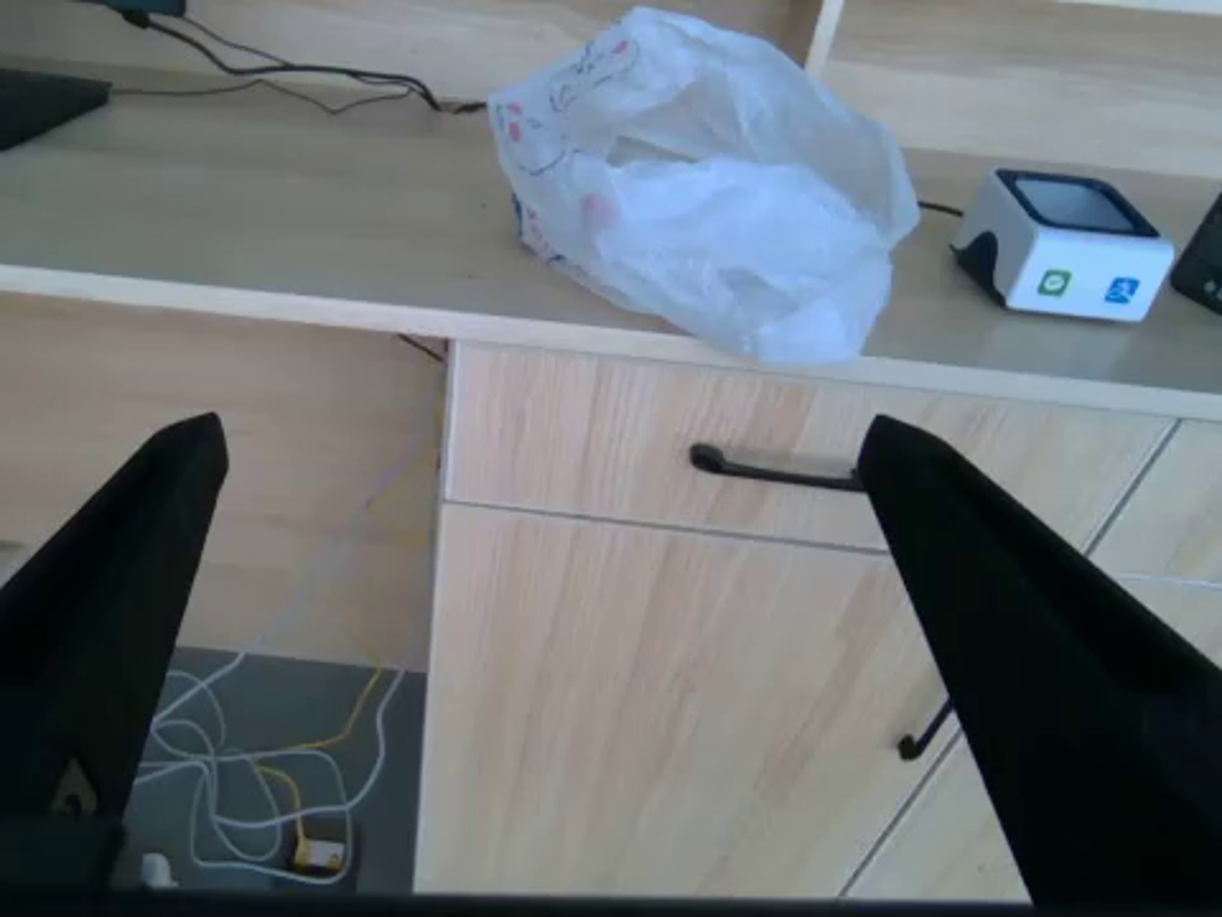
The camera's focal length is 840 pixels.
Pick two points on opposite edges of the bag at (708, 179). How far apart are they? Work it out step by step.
Physical size ≈ 25.6 cm
Endpoints: (497, 92), (888, 253)
Size in pixels = √((888 − 497)² + (253 − 92)²) = 423 px
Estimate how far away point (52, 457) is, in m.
1.18
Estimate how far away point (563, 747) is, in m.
0.75
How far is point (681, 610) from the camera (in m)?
0.63
